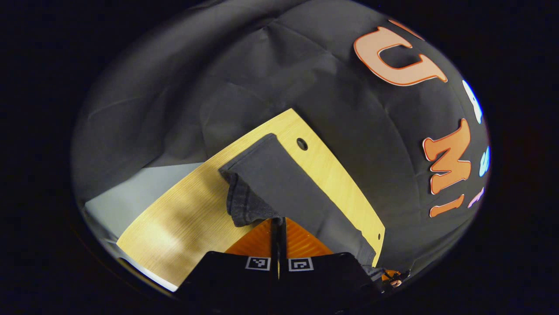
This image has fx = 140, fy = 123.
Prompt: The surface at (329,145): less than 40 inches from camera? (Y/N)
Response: Y

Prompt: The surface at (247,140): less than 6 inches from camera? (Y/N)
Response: N

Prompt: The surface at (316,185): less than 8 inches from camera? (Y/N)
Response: N

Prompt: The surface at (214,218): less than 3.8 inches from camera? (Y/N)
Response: N

